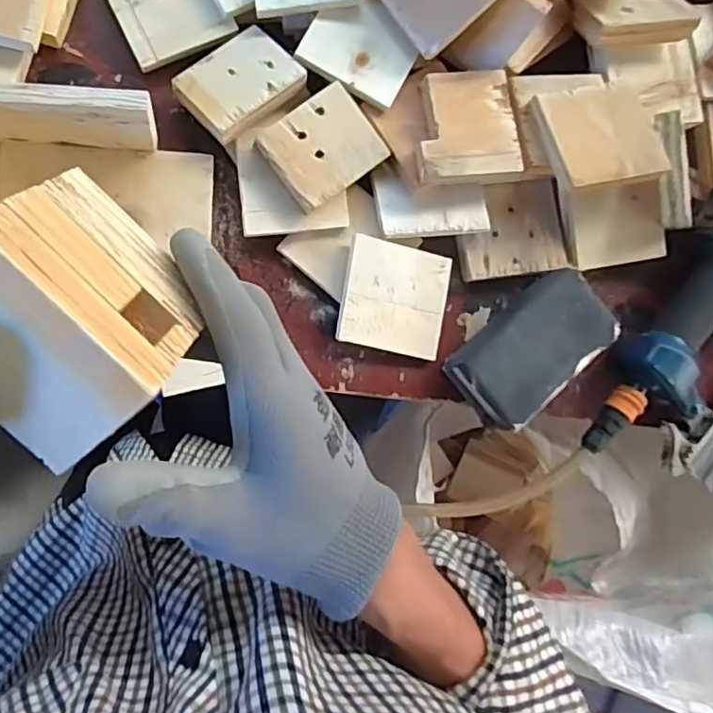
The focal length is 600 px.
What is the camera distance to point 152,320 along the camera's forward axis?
24.4 cm

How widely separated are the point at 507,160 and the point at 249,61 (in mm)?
226

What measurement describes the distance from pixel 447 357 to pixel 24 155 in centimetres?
39.3

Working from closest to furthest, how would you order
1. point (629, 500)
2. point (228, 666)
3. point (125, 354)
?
point (125, 354)
point (228, 666)
point (629, 500)

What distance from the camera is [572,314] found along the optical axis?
544 mm

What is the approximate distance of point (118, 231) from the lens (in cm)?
24.3

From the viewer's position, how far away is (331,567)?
0.852ft

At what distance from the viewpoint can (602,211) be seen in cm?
55.5

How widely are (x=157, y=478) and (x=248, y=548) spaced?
0.157 feet

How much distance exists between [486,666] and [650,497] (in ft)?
1.920

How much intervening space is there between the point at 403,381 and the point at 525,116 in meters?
0.249

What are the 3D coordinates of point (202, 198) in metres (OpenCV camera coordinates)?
(-0.132, -0.134, 0.475)

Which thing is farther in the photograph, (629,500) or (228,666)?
(629,500)

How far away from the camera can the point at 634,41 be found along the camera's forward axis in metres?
0.537

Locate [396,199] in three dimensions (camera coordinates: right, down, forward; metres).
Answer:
(0.028, -0.136, 0.511)

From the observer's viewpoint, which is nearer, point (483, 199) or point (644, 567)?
point (483, 199)

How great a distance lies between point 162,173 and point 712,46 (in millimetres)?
508

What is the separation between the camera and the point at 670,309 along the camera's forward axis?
595mm

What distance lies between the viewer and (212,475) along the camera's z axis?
242mm

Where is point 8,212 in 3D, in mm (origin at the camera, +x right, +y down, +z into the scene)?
(-131, -54, 200)

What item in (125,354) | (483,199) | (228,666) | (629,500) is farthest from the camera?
(629,500)

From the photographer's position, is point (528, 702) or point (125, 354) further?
point (528, 702)

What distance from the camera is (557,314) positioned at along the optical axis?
1.774 ft
